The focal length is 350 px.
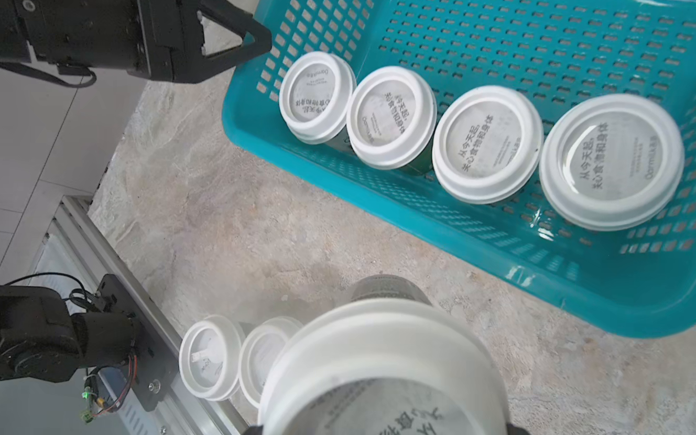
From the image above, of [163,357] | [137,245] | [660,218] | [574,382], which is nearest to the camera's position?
[660,218]

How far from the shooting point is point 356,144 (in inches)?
11.31

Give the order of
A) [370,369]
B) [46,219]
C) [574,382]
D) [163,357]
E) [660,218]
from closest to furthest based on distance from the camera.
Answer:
[370,369] < [660,218] < [574,382] < [163,357] < [46,219]

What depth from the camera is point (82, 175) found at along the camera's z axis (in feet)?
2.222

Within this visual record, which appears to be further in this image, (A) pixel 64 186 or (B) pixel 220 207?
(A) pixel 64 186

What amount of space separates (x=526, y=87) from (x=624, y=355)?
212 mm

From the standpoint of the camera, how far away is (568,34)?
287 mm

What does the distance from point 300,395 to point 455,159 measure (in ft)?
0.665

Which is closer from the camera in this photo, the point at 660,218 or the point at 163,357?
the point at 660,218

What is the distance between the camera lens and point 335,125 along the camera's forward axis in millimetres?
315

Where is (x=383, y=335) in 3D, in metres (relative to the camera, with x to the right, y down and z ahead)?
(0.008, 0.025, 0.078)

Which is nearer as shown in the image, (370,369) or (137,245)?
(370,369)

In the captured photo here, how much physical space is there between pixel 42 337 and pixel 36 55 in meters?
0.291

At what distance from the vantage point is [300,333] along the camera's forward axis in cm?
8.8

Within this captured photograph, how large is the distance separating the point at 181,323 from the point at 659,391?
0.501 m

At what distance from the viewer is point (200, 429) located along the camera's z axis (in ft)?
1.382

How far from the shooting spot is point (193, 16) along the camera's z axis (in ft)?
0.937

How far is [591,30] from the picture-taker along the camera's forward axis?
27.8cm

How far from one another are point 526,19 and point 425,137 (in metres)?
0.152

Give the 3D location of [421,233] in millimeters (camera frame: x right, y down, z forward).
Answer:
(46, 10, 214)

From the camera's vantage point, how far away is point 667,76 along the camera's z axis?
0.244 m

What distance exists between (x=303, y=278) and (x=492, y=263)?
240 mm

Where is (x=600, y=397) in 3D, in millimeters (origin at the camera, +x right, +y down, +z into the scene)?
(182, 121, 229)
